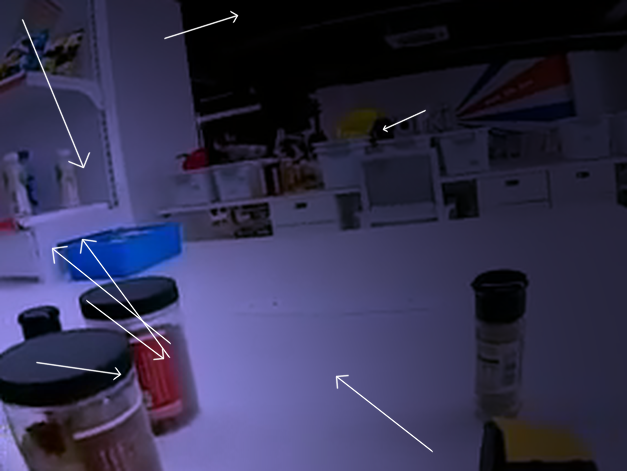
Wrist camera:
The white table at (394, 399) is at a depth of 0.38 m.
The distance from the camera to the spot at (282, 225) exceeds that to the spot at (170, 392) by 2.33 m.
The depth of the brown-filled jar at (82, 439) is 0.20 m.
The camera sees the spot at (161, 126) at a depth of 3.35 m.
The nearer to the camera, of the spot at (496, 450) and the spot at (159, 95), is the spot at (496, 450).
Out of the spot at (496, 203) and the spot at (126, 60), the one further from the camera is the spot at (126, 60).
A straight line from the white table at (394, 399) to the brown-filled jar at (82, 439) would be 0.26 m long.
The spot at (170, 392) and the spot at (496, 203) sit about 2.26 m from each other.
